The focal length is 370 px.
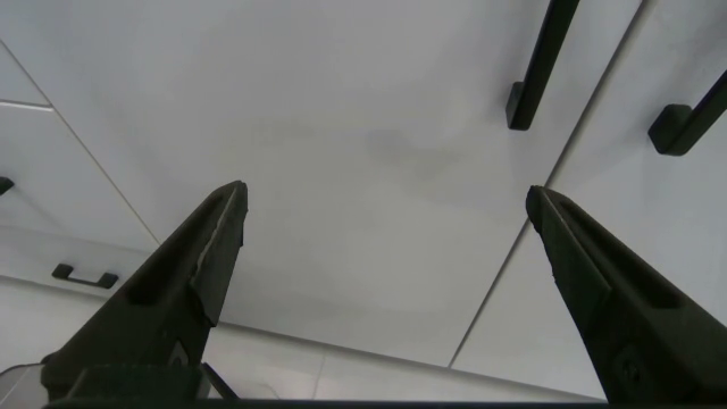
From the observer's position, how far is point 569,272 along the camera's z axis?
0.10 metres

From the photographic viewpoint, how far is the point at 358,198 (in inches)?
12.10

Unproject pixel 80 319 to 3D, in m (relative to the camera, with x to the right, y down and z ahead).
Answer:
(-0.572, 0.240, 0.756)

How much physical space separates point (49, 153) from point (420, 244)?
379 mm

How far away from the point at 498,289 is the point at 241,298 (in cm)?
34.6

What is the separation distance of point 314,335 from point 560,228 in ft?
1.65

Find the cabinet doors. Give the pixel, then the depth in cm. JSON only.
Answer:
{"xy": [340, 148], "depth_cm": 27.2}

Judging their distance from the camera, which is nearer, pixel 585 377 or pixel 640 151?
pixel 640 151

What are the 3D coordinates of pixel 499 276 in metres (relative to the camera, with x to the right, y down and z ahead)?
(0.129, 0.069, 0.344)

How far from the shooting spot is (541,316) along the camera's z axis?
37.5 cm

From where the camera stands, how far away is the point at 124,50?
253 mm

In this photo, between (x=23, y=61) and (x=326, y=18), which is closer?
(x=326, y=18)

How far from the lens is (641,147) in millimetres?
210

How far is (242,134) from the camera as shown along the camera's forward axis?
0.29 m

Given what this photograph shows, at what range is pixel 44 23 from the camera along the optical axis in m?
0.25

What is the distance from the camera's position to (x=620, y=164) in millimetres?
221

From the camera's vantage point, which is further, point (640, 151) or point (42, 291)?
point (42, 291)

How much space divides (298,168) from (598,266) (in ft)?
0.80
